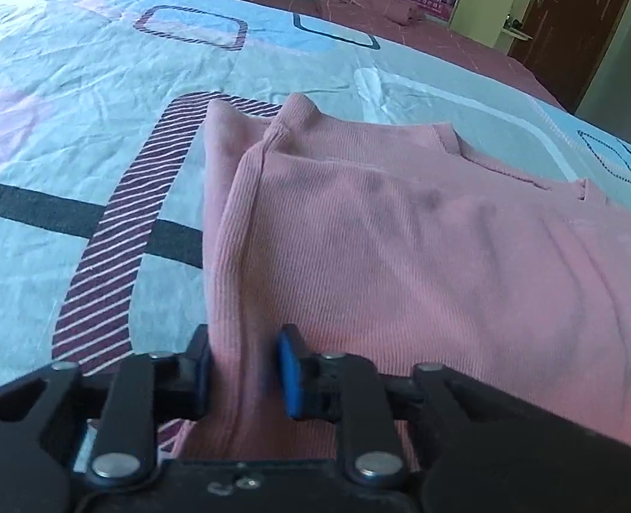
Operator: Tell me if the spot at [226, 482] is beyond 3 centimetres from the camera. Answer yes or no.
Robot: Yes.
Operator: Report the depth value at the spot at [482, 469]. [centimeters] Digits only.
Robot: 6.0
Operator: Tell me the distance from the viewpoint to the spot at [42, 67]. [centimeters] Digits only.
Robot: 25.2
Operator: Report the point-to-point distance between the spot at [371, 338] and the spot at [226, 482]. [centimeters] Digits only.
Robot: 11.4
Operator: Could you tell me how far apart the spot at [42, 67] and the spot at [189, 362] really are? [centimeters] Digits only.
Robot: 27.0
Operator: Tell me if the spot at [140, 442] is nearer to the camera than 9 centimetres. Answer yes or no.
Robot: Yes.
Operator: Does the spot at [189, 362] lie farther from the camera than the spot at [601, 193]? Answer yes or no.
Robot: No.
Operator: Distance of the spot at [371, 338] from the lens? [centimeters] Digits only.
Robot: 16.7
